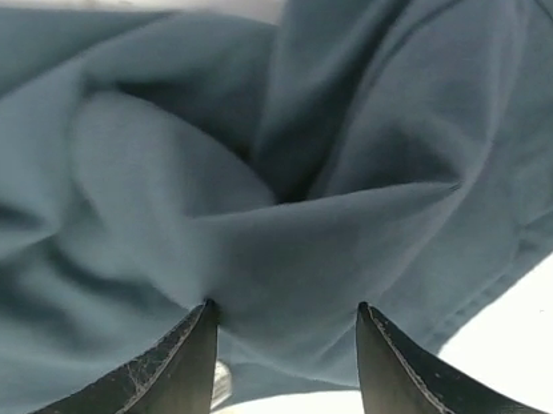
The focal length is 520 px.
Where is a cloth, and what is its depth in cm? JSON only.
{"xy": [85, 175], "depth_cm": 16.5}
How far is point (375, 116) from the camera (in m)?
0.16
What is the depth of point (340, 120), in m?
0.17
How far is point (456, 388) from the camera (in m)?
0.09
